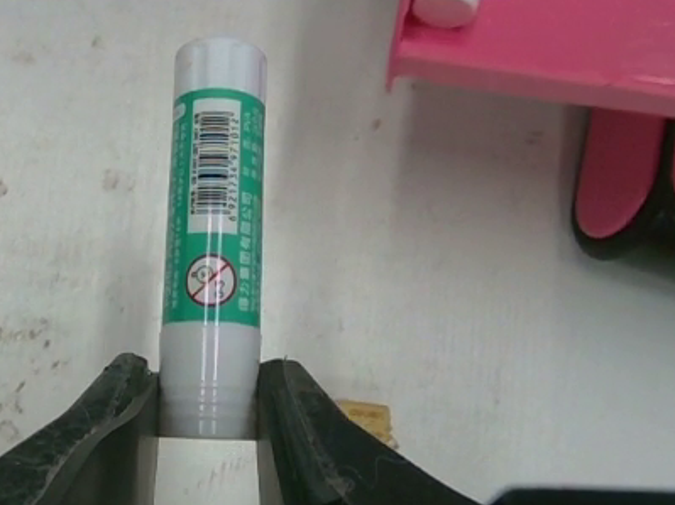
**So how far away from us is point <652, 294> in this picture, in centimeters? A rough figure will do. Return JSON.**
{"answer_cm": 37}

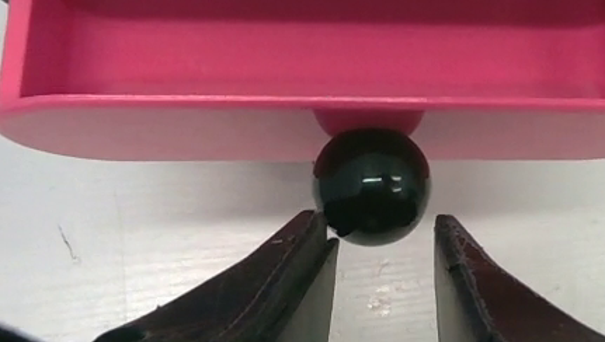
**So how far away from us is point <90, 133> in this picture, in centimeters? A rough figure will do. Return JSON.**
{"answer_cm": 16}

